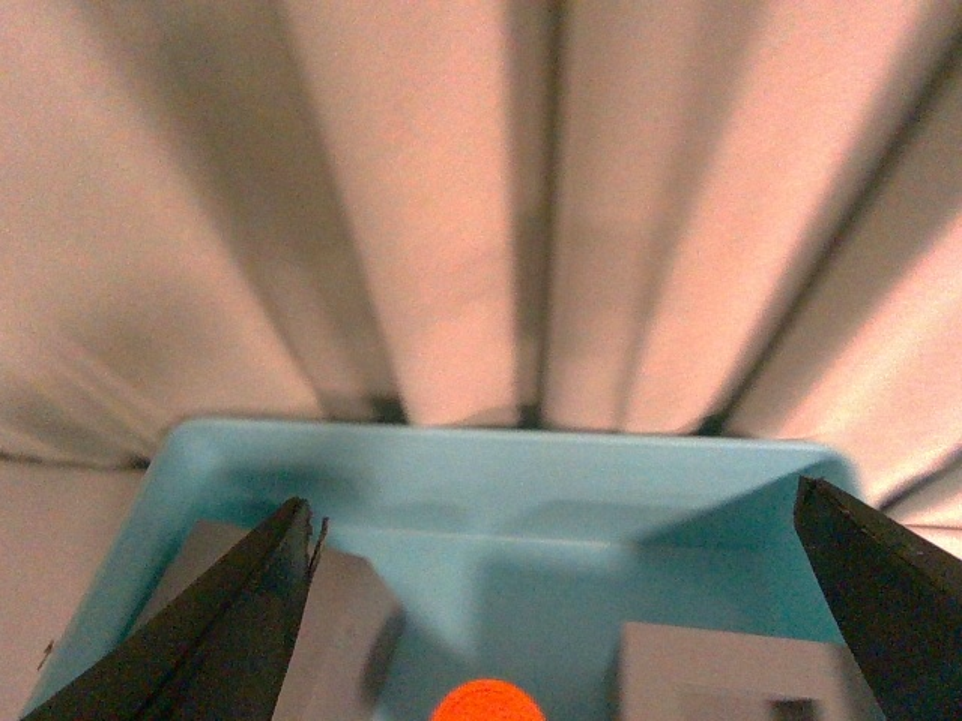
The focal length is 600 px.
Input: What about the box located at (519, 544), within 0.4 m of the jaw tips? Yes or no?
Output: yes
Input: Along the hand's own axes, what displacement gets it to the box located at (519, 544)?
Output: 0.013 m to the right / 0.186 m down / 0.167 m forward
